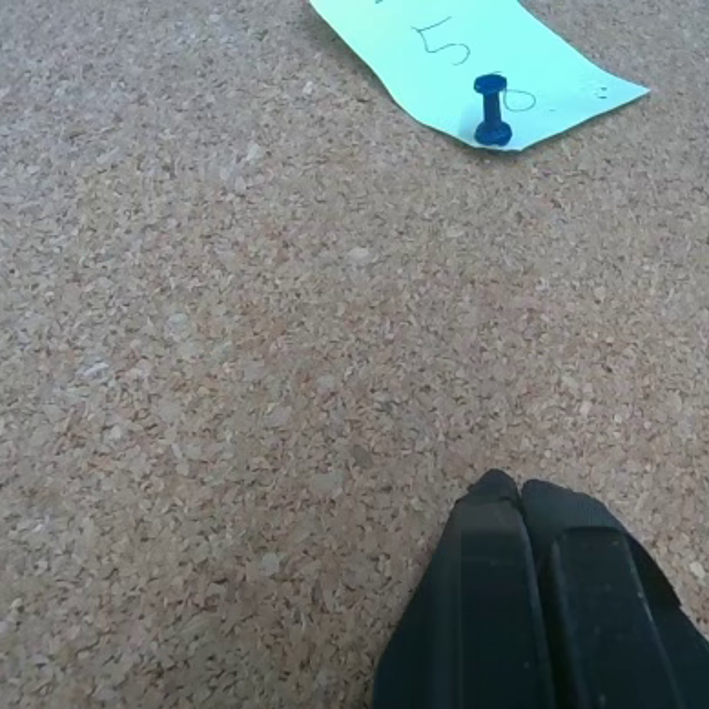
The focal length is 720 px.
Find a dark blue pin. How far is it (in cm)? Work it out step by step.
Pixel: (494, 110)
Edge pixels: (493, 73), (493, 146)
Span in the image = 146 - 73 = 73 px
Real span ~ 1.4 cm
Distance from the camera = focal length * real span / span in the image = 720 * 1.4 / 73 = 13.8 cm
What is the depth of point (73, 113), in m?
0.144
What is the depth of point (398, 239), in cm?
13.3
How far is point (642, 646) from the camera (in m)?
0.064
